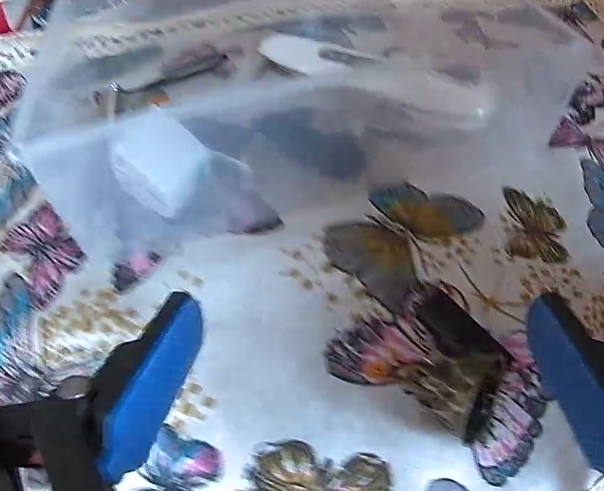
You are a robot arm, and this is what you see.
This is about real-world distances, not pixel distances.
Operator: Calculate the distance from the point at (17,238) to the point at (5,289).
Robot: 2.9 centimetres.
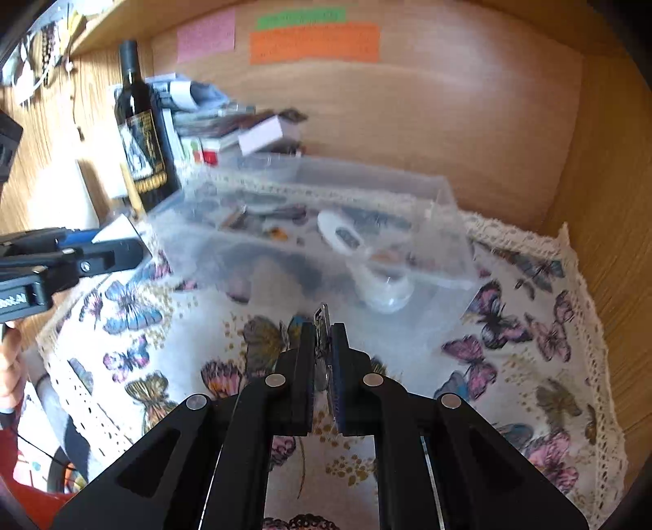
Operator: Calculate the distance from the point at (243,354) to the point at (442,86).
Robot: 39.1 centimetres.
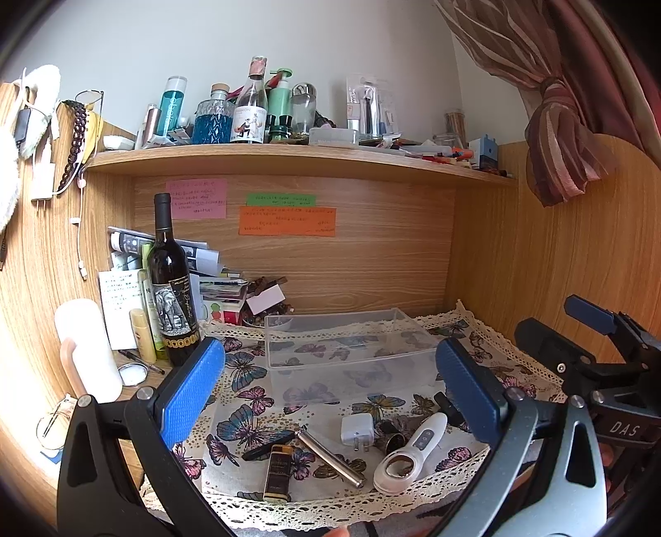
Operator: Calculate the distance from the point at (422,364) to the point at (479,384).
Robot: 30.8 centimetres.
